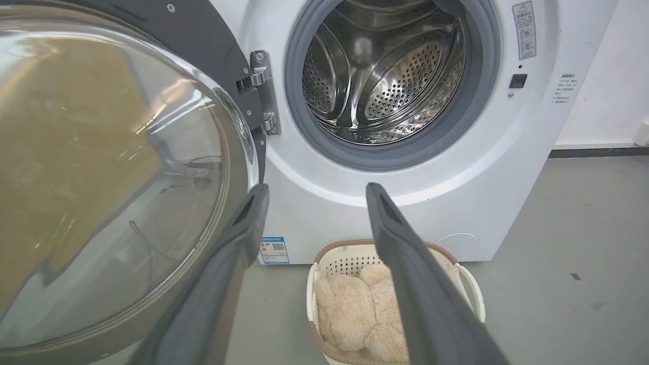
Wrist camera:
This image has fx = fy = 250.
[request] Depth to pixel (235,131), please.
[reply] 0.251 m
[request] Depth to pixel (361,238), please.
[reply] 0.582 m
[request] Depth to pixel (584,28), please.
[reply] 0.318 m
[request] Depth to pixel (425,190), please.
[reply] 0.510 m
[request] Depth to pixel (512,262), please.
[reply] 0.645 m
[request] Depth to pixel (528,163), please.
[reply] 0.449 m
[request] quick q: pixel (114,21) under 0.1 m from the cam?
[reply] no
